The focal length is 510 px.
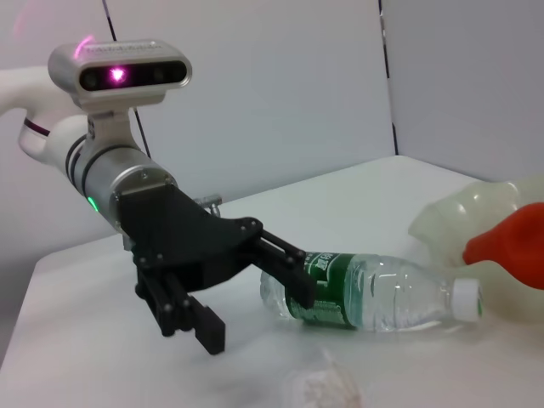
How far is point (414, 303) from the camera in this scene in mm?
393

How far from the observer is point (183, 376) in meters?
0.417

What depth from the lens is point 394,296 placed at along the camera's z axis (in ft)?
1.301

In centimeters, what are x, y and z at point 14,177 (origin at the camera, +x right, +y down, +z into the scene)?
(-37.6, -4.0, 74.3)

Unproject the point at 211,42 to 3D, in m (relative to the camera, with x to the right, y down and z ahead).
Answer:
(-0.099, -0.242, 0.771)

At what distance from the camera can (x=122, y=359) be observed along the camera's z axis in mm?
459

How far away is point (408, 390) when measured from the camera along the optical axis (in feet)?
1.160

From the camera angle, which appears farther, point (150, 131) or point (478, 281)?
point (150, 131)

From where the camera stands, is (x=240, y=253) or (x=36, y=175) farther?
(x=36, y=175)

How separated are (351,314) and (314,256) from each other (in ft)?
0.190

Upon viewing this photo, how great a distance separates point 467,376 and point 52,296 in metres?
0.473

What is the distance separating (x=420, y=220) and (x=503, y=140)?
0.241m

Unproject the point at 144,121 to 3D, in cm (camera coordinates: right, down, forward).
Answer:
(-20.3, -12.6, 78.5)

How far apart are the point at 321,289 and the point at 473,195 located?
0.710ft

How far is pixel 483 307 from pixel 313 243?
22.7cm

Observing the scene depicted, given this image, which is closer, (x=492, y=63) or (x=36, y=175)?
(x=492, y=63)

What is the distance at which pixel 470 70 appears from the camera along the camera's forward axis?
0.664 meters

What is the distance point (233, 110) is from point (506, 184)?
0.429m

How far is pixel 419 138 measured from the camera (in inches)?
32.37

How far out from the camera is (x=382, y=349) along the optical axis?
0.400m

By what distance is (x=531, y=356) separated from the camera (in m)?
0.361

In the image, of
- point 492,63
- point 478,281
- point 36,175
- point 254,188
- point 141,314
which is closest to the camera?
point 478,281

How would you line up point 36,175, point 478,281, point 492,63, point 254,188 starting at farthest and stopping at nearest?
point 254,188 > point 36,175 > point 492,63 > point 478,281
